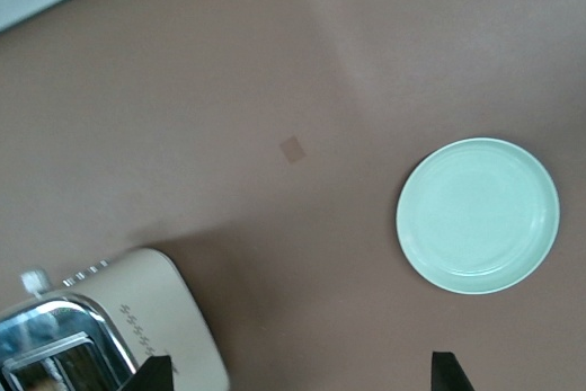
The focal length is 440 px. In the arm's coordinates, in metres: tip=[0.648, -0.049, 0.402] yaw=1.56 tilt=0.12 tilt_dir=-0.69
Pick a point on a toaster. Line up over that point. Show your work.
Toaster: pixel (159, 307)
Going straight down, the gripper lands at: (349, 188)
Error right in the picture ≈ -0.221 m
Error up in the picture ≈ -0.124 m
Picture right, in the arm's axes = (cos(yaw), sin(yaw)) = (cos(1.56), sin(1.56)) = (0.011, 1.000)
Picture up, in the arm's axes = (-sin(yaw), cos(yaw)) = (-1.000, 0.011)
Move = error right · picture right + error up · picture up = -0.221 · (0.011, 1.000) + (-0.124) · (-1.000, 0.011) = (0.122, -0.222) m
New position = tip + move = (0.648, -0.049) + (0.122, -0.222) = (0.770, -0.271) m
Length of the move = √(0.122² + (-0.222)²) = 0.253 m
Already lined up (within 0.02 m)? 0.253 ≥ 0.02, so no
